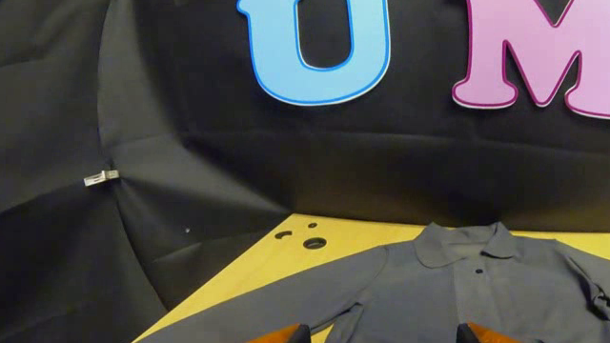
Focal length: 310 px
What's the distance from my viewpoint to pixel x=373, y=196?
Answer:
Around 66.4 cm.
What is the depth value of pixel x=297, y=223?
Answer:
Maybe 80.4 cm.
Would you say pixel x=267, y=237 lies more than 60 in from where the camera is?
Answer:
no
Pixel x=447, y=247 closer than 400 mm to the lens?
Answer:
no
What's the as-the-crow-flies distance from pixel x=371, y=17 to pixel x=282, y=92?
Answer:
Close to 24.2 cm.
